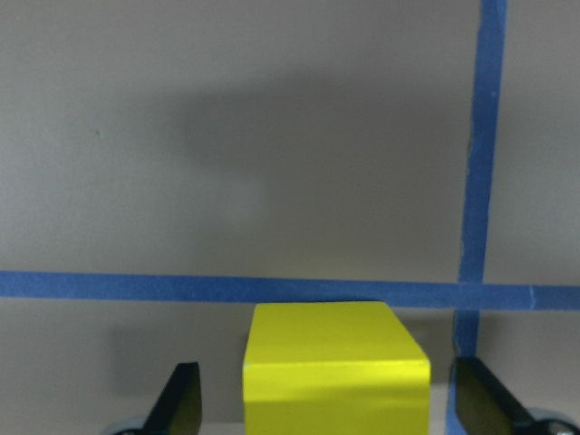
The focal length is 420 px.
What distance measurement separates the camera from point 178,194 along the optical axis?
0.501 ft

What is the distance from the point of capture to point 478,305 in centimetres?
16.1

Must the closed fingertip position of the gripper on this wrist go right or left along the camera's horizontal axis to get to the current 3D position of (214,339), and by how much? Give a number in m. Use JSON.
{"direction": "left", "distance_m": 0.042}

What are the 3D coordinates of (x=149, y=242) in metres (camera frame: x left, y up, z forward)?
(0.053, -0.009, 0.154)

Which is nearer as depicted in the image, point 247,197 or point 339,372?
point 339,372

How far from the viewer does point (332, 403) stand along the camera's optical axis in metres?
0.109

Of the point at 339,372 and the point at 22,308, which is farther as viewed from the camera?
the point at 22,308

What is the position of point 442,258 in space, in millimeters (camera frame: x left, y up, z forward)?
(-56, -16, 159)

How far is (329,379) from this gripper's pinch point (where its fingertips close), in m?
0.055

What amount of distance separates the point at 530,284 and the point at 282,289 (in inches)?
3.75

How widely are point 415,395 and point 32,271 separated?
138mm

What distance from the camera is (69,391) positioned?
0.521ft

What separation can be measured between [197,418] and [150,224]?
2.72 inches

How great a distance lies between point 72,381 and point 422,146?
0.159m

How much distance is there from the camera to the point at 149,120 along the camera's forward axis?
0.149 m

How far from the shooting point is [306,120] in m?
0.151

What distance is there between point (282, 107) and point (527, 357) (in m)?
0.135

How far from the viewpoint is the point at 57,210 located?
152 millimetres

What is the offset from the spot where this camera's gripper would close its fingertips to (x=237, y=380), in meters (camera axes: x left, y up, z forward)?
(0.033, -0.004, 0.000)

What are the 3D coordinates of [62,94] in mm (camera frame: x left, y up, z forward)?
(81, 43, 147)

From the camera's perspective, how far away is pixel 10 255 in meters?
0.153

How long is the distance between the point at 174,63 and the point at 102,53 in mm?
25

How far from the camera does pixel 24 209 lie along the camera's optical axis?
151mm
